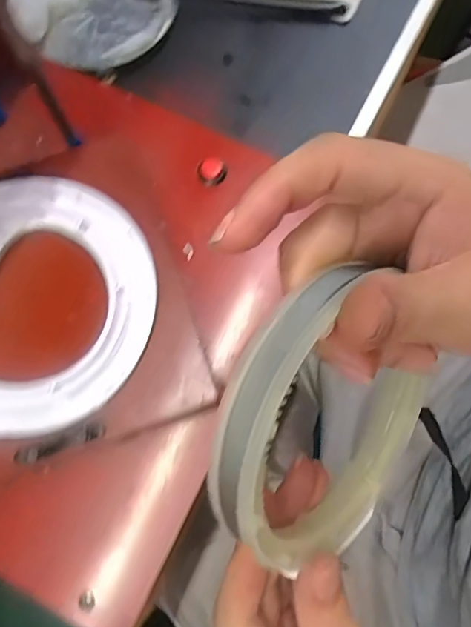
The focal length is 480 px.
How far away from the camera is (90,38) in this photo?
375 mm

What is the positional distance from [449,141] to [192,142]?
0.825 metres

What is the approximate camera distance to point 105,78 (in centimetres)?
36.7

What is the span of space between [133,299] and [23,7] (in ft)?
0.907

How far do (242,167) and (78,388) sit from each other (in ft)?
0.546

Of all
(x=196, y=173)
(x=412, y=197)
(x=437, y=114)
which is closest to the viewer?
(x=412, y=197)

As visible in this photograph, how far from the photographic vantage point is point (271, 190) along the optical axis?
148 mm

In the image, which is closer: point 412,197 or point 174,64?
point 412,197

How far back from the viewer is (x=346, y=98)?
0.406 m

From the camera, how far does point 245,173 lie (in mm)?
299

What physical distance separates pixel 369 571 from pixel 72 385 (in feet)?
1.121

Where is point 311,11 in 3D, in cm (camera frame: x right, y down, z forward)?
(6.2, -24.6, 37.7)

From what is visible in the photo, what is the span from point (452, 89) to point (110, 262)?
0.881 m

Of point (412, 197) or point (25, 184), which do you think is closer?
point (412, 197)

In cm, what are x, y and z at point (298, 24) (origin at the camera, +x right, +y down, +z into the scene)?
(5.1, -23.6, 37.9)

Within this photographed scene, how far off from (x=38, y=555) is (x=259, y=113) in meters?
0.331

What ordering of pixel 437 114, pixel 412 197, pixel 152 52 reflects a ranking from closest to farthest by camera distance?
1. pixel 412 197
2. pixel 152 52
3. pixel 437 114

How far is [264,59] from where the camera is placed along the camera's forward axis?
0.373 metres

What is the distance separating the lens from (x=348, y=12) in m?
0.379

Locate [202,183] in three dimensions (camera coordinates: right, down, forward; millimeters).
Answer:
(-21, -82, 298)

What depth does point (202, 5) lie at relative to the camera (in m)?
0.378

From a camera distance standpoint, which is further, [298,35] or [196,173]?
[298,35]

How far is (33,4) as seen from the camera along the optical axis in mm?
358
